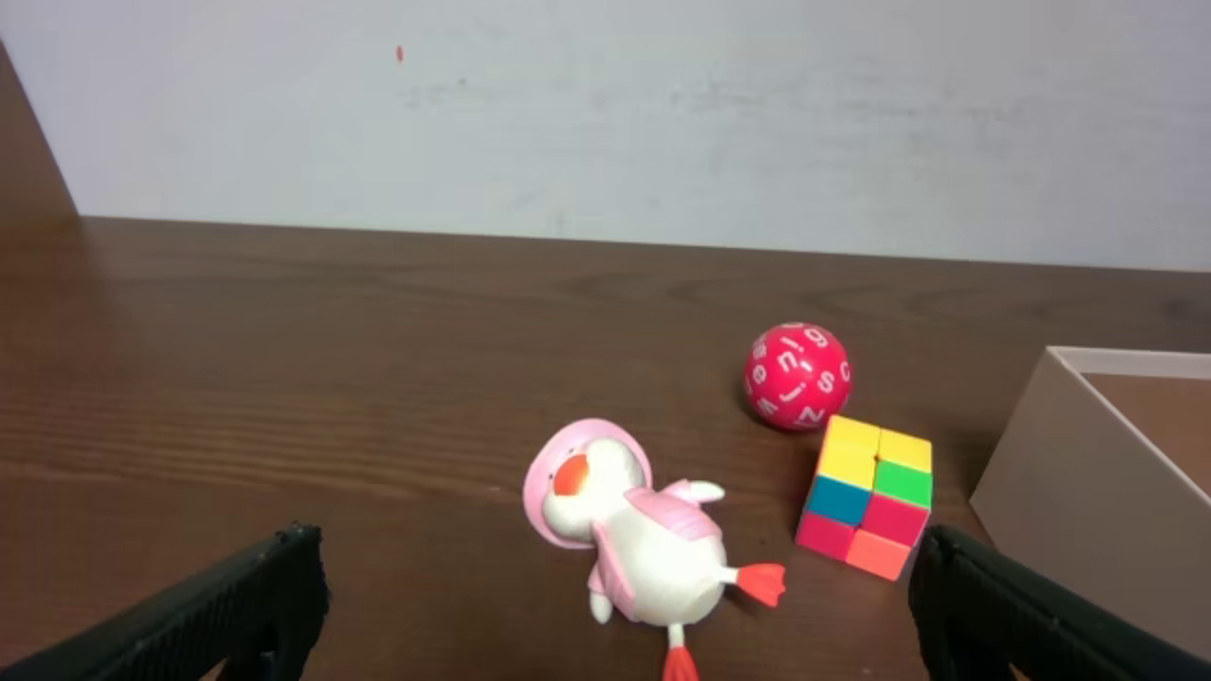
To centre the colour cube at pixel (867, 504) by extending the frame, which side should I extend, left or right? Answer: Right.
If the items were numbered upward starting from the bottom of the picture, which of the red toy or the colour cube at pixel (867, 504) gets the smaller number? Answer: The colour cube.
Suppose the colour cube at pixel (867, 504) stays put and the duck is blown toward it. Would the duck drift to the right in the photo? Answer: Yes.
